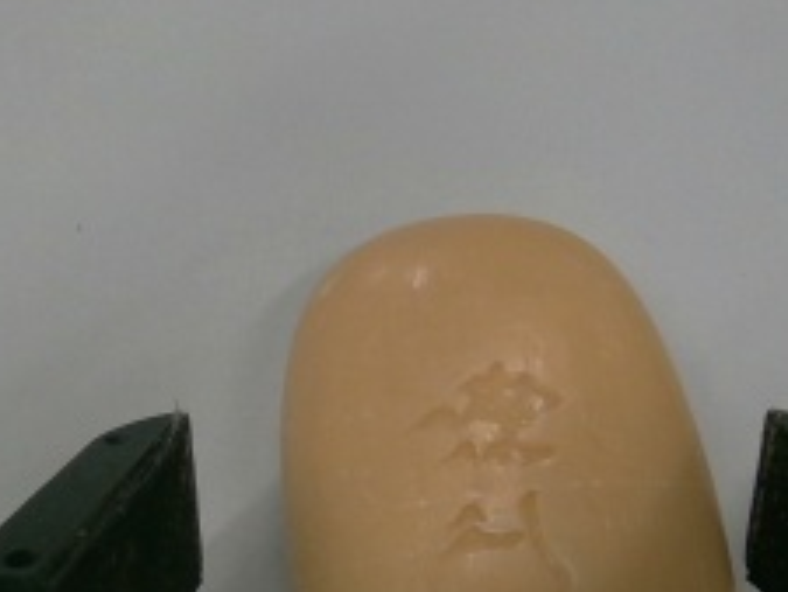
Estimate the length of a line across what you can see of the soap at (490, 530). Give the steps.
True span ≈ 5.6 cm
Edge pixels: (288, 546), (717, 513)
Span in pixels = √((717 - 288)² + (546 - 513)²) = 430 px
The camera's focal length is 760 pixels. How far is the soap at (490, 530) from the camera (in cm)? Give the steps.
Distance = focal length × true span / span in pixels = 760 × 5.6 / 430 = 9.9 cm
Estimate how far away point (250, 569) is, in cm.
11.6
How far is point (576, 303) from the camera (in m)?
0.105
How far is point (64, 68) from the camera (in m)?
0.154
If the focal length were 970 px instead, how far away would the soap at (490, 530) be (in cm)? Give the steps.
Distance = focal length × true span / span in pixels = 970 × 5.6 / 430 = 12.6 cm
